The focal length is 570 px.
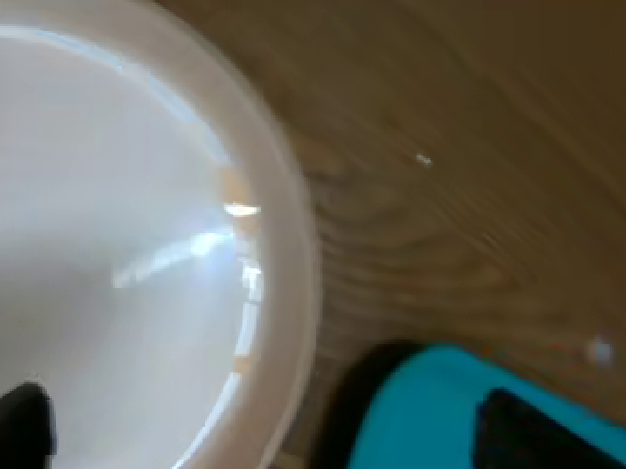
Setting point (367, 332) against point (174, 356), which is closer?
point (174, 356)

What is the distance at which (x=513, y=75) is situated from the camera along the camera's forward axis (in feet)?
1.042

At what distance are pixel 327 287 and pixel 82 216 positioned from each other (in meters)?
0.108

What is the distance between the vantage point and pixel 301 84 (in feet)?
0.769

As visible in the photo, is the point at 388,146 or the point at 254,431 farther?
the point at 388,146

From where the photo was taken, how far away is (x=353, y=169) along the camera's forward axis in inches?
9.89

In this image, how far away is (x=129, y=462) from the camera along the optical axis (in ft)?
0.606

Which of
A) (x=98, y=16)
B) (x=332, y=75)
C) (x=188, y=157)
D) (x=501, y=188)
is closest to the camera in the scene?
(x=98, y=16)

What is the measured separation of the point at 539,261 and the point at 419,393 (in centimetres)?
11.7

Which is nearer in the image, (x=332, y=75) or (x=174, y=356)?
(x=174, y=356)

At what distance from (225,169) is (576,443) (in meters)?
0.145

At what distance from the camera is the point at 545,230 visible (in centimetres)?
33.4

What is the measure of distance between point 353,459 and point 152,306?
0.107m

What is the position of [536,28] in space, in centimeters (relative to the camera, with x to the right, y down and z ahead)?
(12.7, -11.8, 32.9)

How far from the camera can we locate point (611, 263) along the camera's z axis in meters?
0.377

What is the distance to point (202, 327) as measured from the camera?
0.200 metres

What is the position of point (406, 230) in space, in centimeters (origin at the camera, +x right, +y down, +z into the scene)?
(4.3, -0.2, 27.0)

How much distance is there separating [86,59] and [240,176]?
0.208 ft

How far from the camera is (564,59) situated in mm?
345

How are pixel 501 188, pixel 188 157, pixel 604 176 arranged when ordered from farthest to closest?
pixel 604 176 → pixel 501 188 → pixel 188 157

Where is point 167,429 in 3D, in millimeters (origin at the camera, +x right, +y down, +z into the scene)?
(-50, 67, 193)

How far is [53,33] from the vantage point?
163 millimetres

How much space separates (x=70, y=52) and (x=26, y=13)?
17mm
